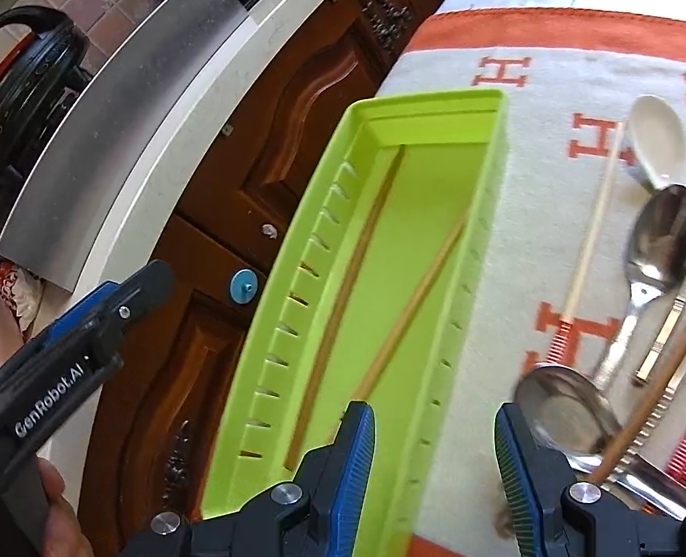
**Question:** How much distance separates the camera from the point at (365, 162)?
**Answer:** 30.6cm.

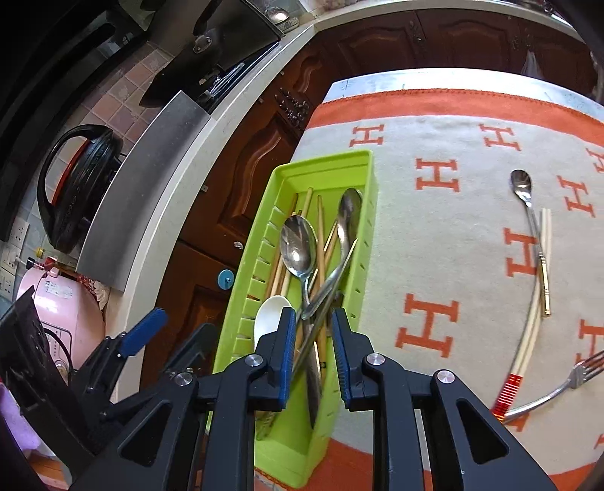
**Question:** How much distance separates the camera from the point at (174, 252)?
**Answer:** 30.8cm.

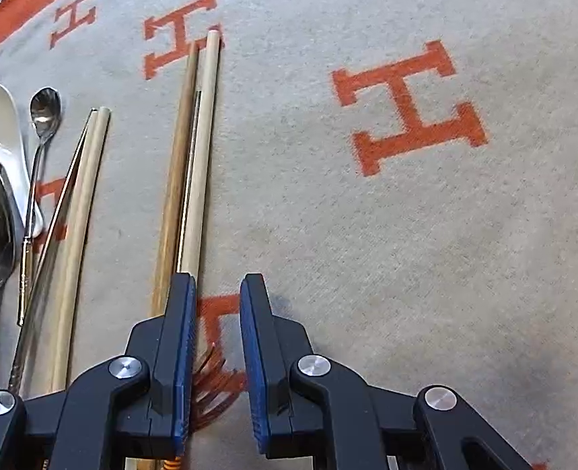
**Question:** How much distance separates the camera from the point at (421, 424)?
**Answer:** 7.2cm.

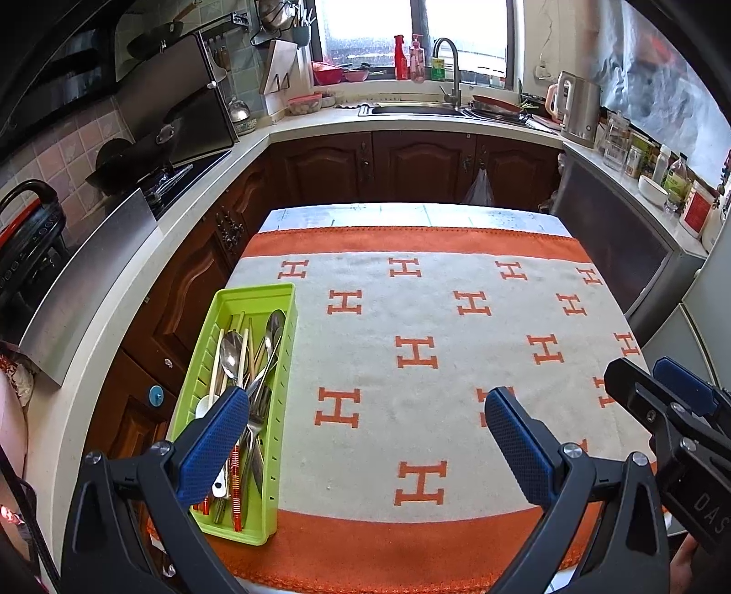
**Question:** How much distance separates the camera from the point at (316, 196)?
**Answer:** 99.0cm.

